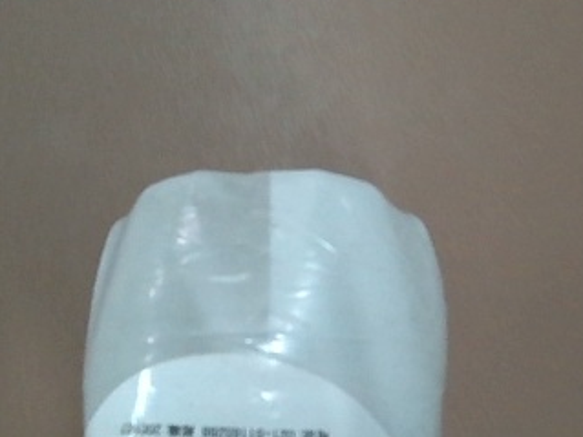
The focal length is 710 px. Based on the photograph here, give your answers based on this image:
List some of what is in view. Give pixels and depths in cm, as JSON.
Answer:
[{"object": "can", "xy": [264, 414], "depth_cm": 11.1}]

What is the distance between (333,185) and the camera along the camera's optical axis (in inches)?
5.06

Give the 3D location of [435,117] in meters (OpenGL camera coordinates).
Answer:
(0.047, 0.032, -0.229)

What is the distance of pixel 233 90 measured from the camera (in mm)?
228

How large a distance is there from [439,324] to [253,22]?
13.6cm

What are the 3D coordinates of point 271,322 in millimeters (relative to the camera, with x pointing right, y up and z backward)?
(-3, -17, -117)

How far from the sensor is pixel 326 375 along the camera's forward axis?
4.50 inches

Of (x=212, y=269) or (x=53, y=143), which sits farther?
(x=53, y=143)

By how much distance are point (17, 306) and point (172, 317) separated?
11.6 centimetres

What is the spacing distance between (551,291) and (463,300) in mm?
29

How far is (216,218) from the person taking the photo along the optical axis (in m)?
0.126

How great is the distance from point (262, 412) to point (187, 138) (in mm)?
130

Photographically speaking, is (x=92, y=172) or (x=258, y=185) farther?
(x=92, y=172)

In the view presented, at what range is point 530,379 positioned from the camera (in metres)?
0.217

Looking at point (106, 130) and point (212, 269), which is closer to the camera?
point (212, 269)

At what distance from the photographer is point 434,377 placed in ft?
0.410

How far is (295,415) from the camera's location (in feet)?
0.366

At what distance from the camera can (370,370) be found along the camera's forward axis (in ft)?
0.384
